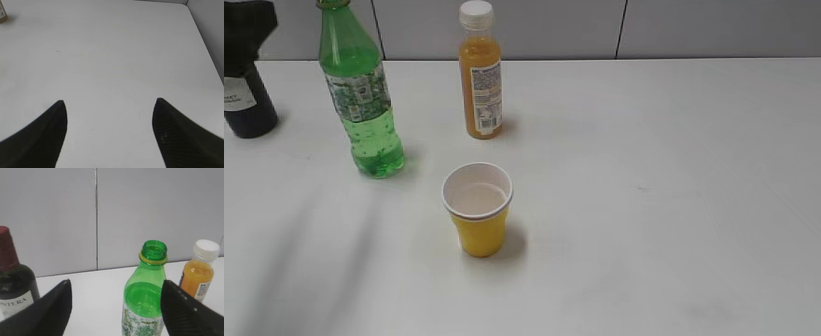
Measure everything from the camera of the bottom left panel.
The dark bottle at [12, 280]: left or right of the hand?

left

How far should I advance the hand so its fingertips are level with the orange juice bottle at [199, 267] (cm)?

around 19.0 cm

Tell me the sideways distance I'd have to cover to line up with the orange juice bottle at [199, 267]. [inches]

right 6.3 in

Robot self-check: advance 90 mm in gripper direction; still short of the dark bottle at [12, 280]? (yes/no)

yes

